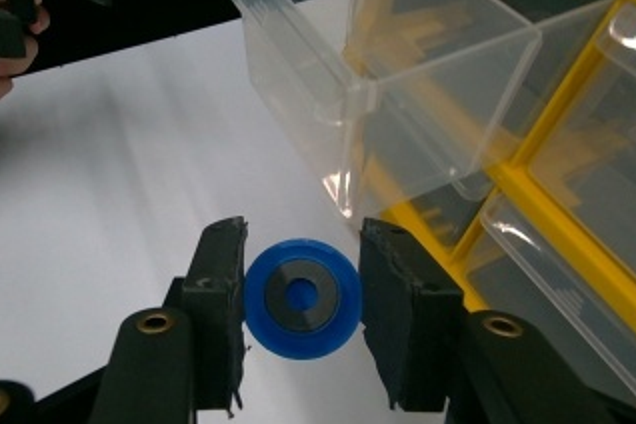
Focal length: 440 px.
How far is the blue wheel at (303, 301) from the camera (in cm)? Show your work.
Actual size: about 2.4 cm
Edges: (303, 241), (303, 359)
Apparent size = 359 - 241 = 118 px
Distance from the camera = focal length * actual size / apparent size = 440 * 2.4 / 118 = 8.9 cm
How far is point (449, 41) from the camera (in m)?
0.183
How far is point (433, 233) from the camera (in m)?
0.300
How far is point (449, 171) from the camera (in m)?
0.194
